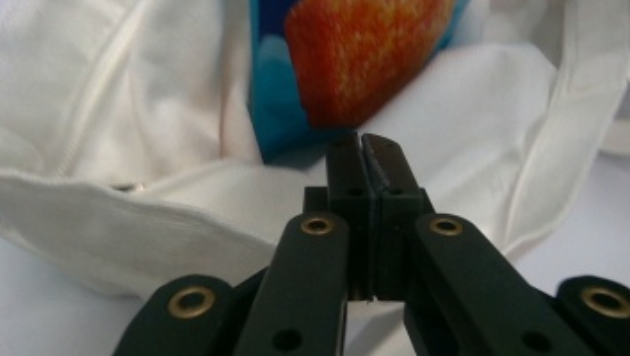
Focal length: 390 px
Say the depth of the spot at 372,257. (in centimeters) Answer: 8.8 centimeters
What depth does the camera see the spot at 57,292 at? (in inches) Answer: 6.1 inches
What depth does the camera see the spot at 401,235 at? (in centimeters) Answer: 8.4 centimeters
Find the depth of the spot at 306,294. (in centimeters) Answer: 6.0 centimeters
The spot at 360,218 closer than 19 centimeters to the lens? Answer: Yes
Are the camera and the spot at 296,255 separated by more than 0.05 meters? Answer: Yes
